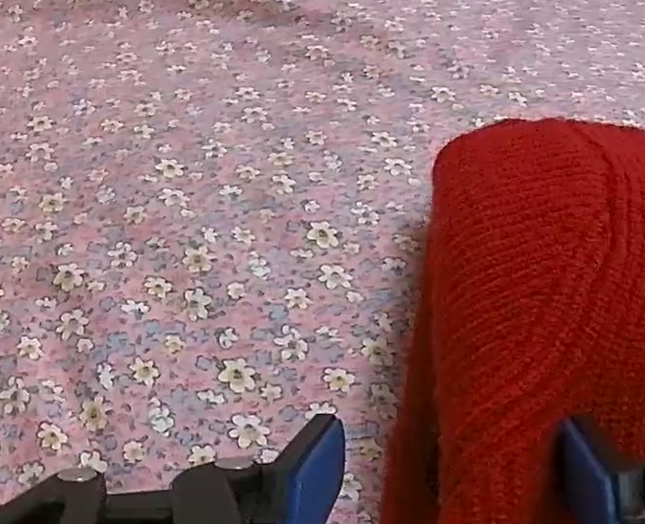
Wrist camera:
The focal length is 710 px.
Which of the spot at pixel (489, 186) and the spot at pixel (94, 13) is at the greater distance from the camera?
The spot at pixel (94, 13).
Which of the spot at pixel (373, 434) and the spot at pixel (155, 85) is at the greater distance from the camera?
The spot at pixel (155, 85).
Which of the spot at pixel (238, 348) and the spot at pixel (45, 213) is at the greater distance from the camera?
The spot at pixel (45, 213).
Looking at this photo, what's the depth of the spot at pixel (146, 119)? A rough figure will do. Say it as you would aloud.
Thirty-one centimetres.
Find the distance between the spot at pixel (94, 13) and the spot at pixel (45, 213). A rough figure will do. Say it as you would aloud.
Sixteen centimetres.
